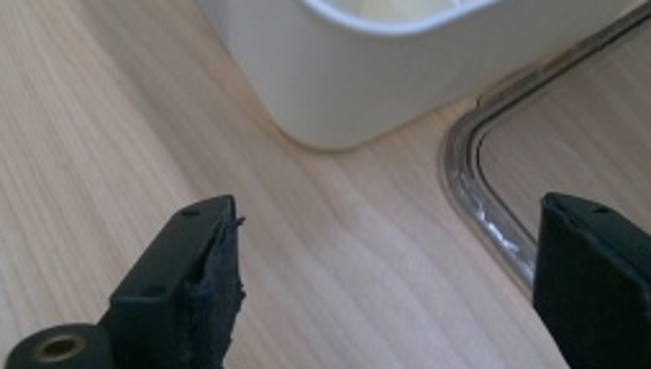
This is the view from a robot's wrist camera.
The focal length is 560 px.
- pixel (634, 11) observed depth: 10.9 inches
- depth at pixel (208, 193): 7.6 inches
- less depth (pixel (485, 306) vs pixel (152, 3)): pixel (485, 306)
- pixel (75, 16) distance from lens: 8.5 inches
- distance from camera to pixel (231, 108): 8.3 inches
